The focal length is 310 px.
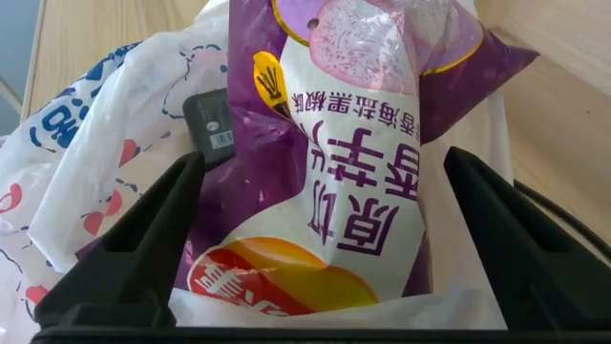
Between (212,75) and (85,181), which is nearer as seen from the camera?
(85,181)

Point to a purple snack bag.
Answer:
[363,143]

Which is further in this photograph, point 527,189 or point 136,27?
point 136,27

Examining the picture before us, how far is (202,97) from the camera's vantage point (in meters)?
0.19

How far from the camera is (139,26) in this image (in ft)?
1.06

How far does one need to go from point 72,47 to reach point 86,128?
0.688 feet

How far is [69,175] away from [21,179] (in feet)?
0.10

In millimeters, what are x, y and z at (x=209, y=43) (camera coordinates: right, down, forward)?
(-59, -80, 193)

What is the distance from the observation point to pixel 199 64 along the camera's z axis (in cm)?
19.2

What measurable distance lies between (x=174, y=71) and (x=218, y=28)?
0.04 metres

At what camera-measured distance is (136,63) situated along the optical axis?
6.74 inches

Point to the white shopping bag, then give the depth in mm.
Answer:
(86, 163), 143 mm

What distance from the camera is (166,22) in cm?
33.0

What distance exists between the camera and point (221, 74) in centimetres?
20.0

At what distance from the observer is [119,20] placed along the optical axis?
325mm

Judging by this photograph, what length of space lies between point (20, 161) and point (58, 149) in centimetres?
1.6

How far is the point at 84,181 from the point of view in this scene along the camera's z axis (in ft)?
0.46

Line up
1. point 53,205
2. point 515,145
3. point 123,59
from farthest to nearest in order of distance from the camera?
point 515,145
point 123,59
point 53,205

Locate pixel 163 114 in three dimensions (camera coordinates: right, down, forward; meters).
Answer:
(-0.083, -0.034, 0.183)
